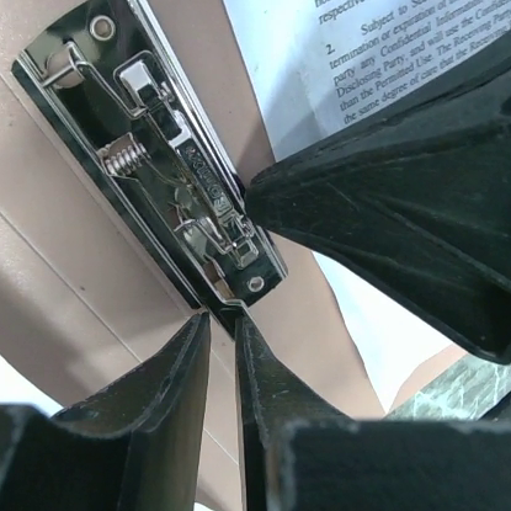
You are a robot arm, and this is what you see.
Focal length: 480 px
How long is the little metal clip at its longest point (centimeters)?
9.5 cm
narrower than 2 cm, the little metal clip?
nope
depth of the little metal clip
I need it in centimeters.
11.3 cm
